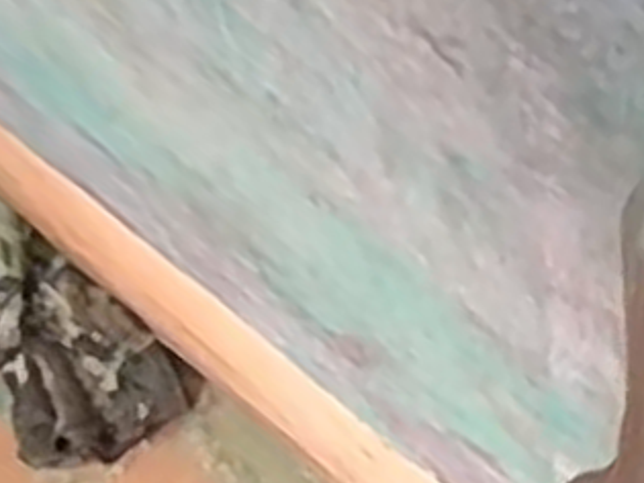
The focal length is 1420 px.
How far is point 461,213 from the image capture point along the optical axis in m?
0.624

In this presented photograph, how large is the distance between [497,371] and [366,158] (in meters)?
0.189

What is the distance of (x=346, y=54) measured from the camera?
0.574m

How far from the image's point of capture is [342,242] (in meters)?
0.810

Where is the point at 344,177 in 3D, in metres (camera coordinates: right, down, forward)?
(0.012, -0.032, 0.712)

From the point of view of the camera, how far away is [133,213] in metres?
1.260

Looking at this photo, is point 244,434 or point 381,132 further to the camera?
point 244,434

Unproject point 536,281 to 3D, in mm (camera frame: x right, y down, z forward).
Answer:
(95, 18, 628)

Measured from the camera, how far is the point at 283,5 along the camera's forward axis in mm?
590

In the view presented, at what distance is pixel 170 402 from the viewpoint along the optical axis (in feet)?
5.802

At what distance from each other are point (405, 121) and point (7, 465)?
131.1 cm

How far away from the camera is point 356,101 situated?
0.613 meters

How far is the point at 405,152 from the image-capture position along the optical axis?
61.3cm

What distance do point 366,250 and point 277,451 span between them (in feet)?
3.263

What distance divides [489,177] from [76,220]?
1009mm

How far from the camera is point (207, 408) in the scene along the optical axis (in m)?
1.780

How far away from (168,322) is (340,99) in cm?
96.5

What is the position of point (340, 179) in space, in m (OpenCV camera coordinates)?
(0.010, -0.031, 0.721)

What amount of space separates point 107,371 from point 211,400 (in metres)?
0.134
